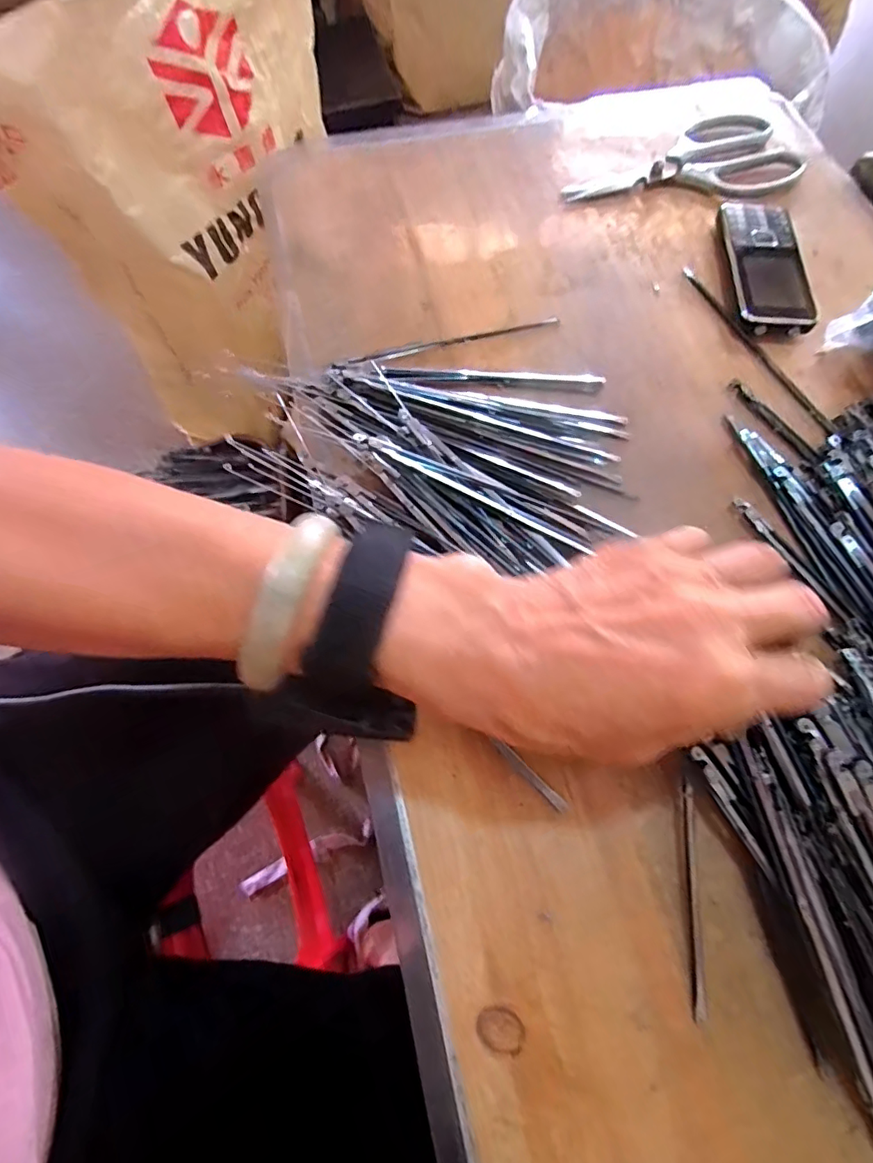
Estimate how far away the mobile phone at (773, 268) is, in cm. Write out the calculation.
Opposite edges: (753, 203), (784, 333)
Real size across the view: about 10.0 cm
Size in the image = sqrt((784 - 753)^2 + (333 - 203)^2) = 134 px
Focal length: about 540 px
Distance from the camera = focal length * real size / size in the image = 540 * 10.0 / 134 = 40.3 cm
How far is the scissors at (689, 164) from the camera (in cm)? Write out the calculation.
Opposite edges: (564, 187), (798, 179)
Real size across the view: about 19.4 cm
Size in the image = sqrt((798 - 564)^2 + (187 - 179)^2) = 234 px
Distance from the camera = focal length * real size / size in the image = 540 * 19.4 / 234 = 44.8 cm
